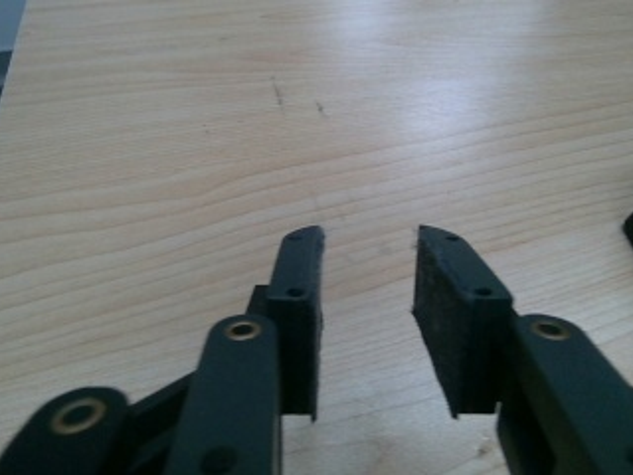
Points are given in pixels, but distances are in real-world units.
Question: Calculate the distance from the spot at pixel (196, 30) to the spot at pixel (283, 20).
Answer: 6.1 centimeters

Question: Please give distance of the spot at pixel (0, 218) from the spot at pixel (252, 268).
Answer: 11.4 centimeters

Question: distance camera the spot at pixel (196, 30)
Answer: 29.3 centimeters

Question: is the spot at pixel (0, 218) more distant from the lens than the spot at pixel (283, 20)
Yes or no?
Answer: no

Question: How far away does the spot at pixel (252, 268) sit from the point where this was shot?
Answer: 17.3 centimeters

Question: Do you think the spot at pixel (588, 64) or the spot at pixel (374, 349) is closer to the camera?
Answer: the spot at pixel (374, 349)

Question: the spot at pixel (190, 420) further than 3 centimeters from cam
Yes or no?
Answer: yes

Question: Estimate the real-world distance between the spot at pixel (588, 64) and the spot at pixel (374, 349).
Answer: 25.6 centimeters

